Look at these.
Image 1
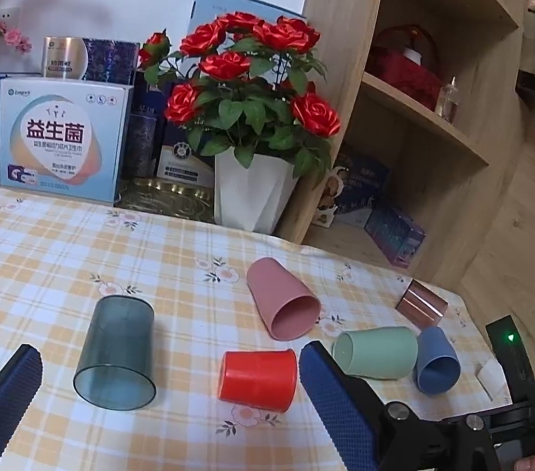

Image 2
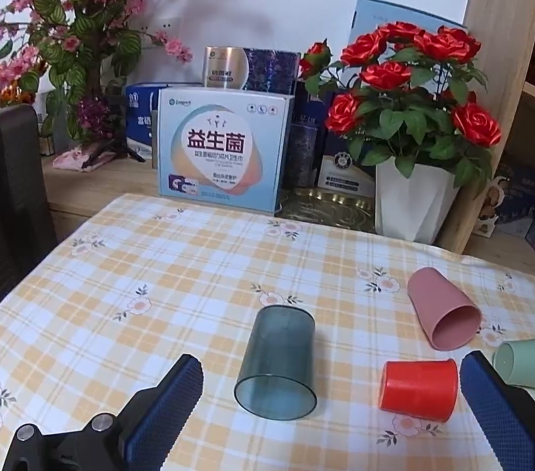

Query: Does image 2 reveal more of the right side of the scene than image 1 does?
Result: no
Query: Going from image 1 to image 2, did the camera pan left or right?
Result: left
